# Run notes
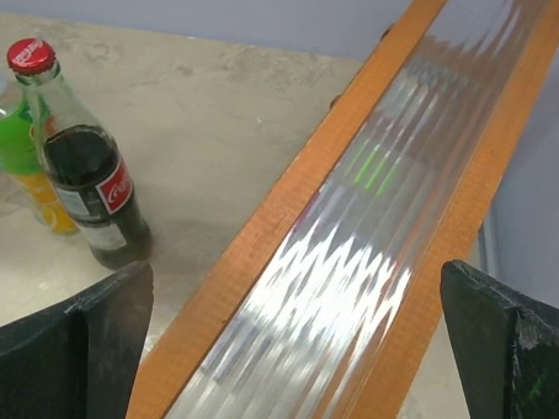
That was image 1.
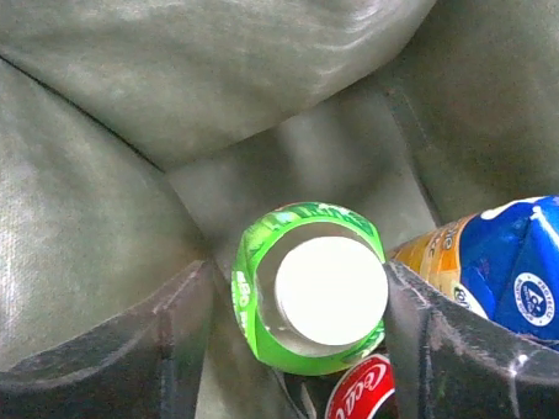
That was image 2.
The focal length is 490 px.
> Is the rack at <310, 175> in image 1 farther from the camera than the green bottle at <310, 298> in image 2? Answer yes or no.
yes
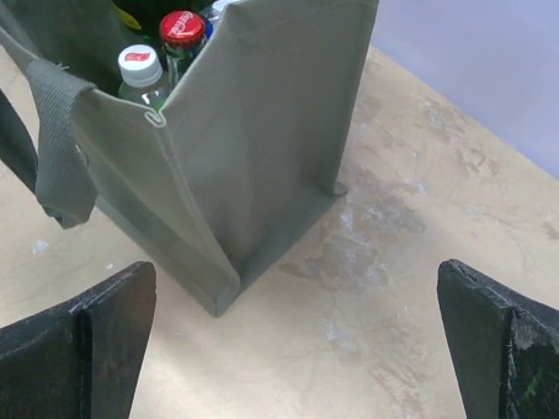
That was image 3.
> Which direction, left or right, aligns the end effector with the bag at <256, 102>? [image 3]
left
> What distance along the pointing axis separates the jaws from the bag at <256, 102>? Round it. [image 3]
20 centimeters
